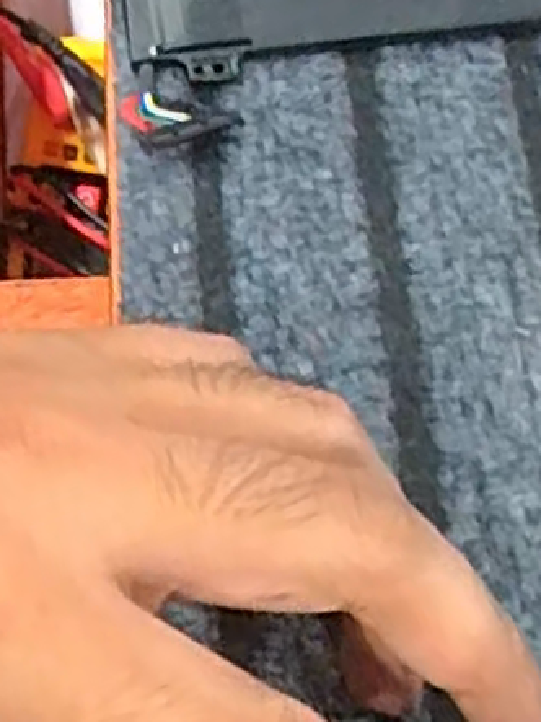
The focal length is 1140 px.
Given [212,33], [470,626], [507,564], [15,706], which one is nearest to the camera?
[15,706]

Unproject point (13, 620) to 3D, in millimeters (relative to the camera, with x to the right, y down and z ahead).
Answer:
(-32, 32, 145)

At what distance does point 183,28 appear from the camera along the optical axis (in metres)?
0.246

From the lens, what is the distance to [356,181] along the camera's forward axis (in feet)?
0.798

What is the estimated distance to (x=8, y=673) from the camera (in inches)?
5.68

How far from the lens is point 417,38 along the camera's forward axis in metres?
0.253

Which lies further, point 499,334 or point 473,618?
point 499,334

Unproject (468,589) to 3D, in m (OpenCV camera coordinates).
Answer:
(0.028, 0.033, 0.175)

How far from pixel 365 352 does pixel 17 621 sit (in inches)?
4.15

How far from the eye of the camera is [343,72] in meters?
0.251

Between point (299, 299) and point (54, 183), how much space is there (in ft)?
0.546

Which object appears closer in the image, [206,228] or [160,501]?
[160,501]

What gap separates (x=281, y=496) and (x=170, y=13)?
129 millimetres

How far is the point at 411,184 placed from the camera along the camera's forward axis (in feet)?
0.798

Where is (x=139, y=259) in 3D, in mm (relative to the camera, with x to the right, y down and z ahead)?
(-27, -21, 234)

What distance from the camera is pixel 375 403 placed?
228 mm

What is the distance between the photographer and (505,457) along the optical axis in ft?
0.742

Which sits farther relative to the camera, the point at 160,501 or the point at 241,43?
the point at 241,43

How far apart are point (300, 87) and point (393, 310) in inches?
2.17

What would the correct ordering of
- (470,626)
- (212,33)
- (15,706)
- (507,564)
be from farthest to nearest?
(212,33) → (507,564) → (470,626) → (15,706)

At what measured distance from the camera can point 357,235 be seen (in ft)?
0.784

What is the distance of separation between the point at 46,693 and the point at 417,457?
0.100 metres

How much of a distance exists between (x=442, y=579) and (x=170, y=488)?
0.137ft
